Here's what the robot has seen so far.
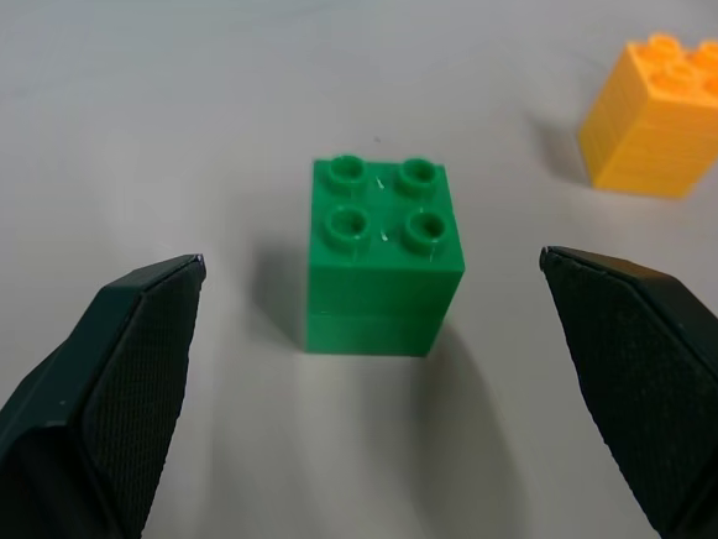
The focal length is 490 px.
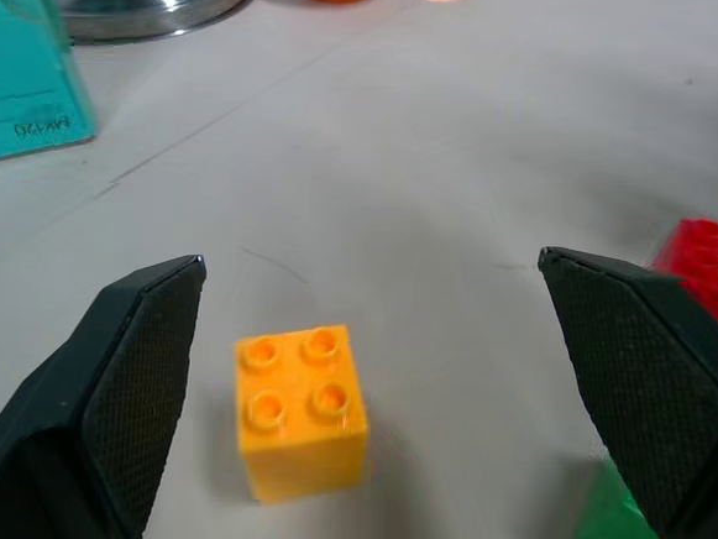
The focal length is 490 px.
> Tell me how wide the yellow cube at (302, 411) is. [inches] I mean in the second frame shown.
1.2 in.
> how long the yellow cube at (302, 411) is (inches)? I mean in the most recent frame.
1.8 in.
